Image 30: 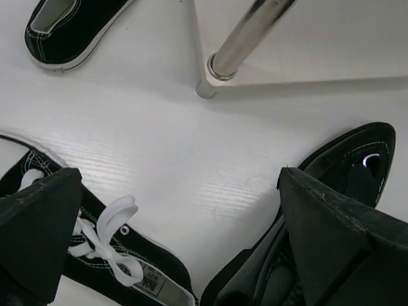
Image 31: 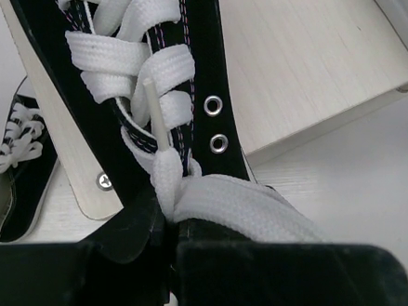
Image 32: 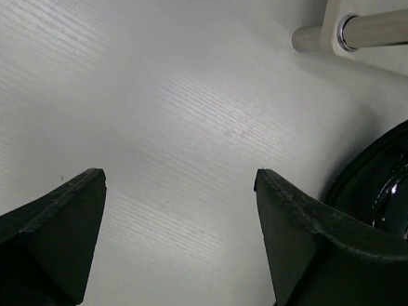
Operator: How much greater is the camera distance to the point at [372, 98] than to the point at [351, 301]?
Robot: Around 341 millimetres, I think.
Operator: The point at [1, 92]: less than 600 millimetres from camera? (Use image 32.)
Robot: Yes
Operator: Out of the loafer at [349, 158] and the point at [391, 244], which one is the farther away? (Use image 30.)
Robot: The loafer at [349, 158] is the more distant one.
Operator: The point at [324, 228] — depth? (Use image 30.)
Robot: Roughly 103 millimetres from the viewpoint.
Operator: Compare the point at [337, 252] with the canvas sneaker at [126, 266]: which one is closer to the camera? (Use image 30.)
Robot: The point at [337, 252] is the nearer one.
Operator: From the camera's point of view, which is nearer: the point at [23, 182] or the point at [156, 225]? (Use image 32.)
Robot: The point at [23, 182], by the look of it.
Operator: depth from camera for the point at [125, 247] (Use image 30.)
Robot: I'd estimate 307 millimetres.
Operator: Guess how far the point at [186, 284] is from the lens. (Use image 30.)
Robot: That's 330 millimetres.
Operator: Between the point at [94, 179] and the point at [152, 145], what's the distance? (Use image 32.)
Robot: Roughly 188 millimetres in a straight line.
